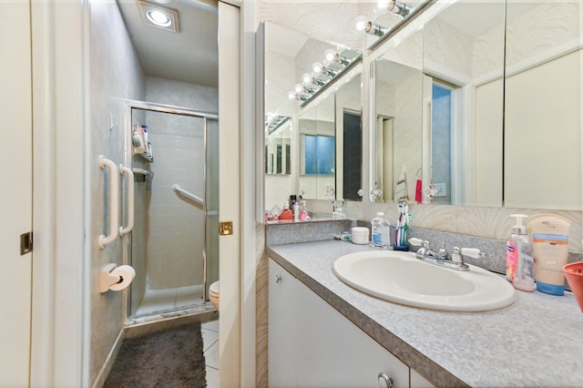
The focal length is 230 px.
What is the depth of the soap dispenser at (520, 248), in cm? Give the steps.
Endpoints: (516, 213), (521, 290)
Real span ~ 21.5 cm
Span in pixels = sqrt((521 - 516)**2 + (290 - 213)**2) = 77 px
Depth = focal length * real span / span in pixels = 230 * 21.5 / 77 = 64.2 cm
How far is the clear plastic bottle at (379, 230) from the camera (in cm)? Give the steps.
Endpoints: (380, 211), (381, 247)
Real span ~ 17.3 cm
Span in pixels = sqrt((381 - 380)**2 + (247 - 211)**2) = 36 px
Depth = focal length * real span / span in pixels = 230 * 17.3 / 36 = 110.5 cm
